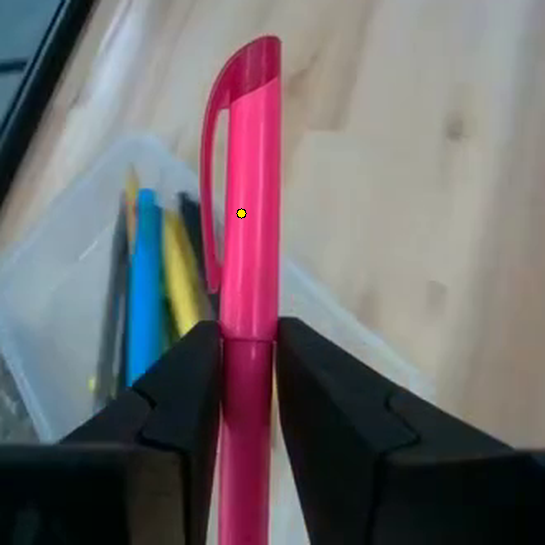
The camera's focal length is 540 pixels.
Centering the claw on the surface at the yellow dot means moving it 0.1 inches to the left and 1.1 inches up.
